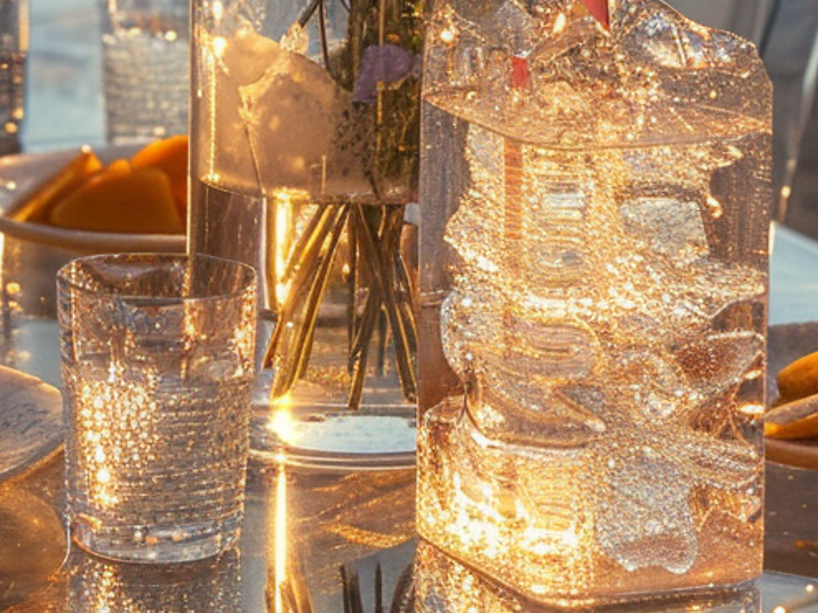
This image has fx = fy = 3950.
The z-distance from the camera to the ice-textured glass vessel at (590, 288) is four feet.
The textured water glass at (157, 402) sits four feet from the camera.
